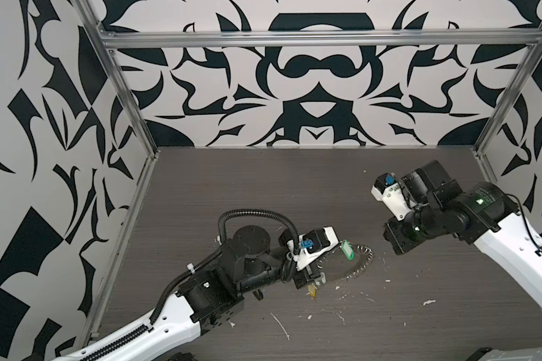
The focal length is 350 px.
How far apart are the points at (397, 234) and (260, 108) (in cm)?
68.6
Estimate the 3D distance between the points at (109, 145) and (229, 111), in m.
0.37
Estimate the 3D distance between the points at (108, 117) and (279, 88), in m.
0.51
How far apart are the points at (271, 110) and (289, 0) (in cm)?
35.2
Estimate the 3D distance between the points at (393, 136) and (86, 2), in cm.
98.1
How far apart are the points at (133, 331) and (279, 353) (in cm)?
43.7
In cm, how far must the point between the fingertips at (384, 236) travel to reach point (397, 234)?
10.5
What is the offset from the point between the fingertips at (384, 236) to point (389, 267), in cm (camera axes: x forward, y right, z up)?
20.7, 6.2, -11.8
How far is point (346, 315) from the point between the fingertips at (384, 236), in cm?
25.8
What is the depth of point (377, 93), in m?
1.11
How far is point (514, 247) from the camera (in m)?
0.46
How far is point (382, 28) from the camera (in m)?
0.95
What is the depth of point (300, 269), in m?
0.59
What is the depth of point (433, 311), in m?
0.88
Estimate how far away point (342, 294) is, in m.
0.90
